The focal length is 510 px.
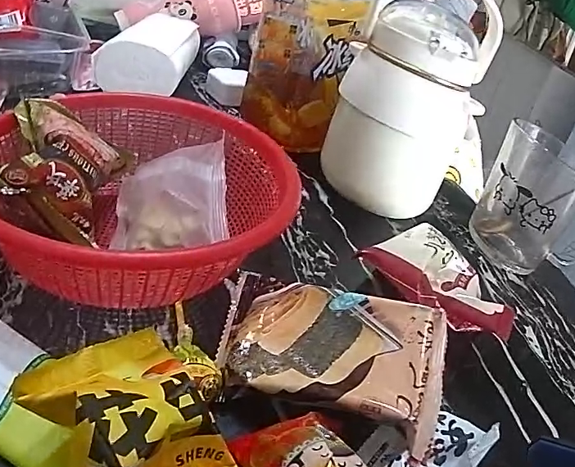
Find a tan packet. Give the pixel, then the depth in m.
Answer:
(338, 353), 0.206 m

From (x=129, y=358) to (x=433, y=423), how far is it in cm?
12.5

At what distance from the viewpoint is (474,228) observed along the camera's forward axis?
1.358 ft

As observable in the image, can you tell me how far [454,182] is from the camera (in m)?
0.474

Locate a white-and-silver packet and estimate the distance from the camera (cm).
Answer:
(445,460), 18.8 cm

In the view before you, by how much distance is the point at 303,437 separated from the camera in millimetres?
172

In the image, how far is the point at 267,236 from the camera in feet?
0.704

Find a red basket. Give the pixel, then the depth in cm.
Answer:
[125, 283], 19.8 cm

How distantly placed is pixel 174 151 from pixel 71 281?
146 millimetres

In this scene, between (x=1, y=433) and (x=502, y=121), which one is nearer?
(x=1, y=433)

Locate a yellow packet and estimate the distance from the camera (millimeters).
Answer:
(133, 427), 139 millimeters

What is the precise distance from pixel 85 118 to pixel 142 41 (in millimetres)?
159

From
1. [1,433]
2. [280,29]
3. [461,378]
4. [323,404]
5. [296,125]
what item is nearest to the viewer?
[1,433]

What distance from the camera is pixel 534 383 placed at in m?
0.299

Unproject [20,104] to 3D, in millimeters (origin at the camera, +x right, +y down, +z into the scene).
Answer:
(-151, -85, 264)

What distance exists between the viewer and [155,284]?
20.3 cm

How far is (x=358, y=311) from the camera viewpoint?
218mm

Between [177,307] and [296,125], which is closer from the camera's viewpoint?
[177,307]

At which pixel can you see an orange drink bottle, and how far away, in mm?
(305,67), 386 mm

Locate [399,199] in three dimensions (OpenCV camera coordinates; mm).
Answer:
(85, -28, 377)

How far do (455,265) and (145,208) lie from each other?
17.9cm

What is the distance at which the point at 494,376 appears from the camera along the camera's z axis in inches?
11.36
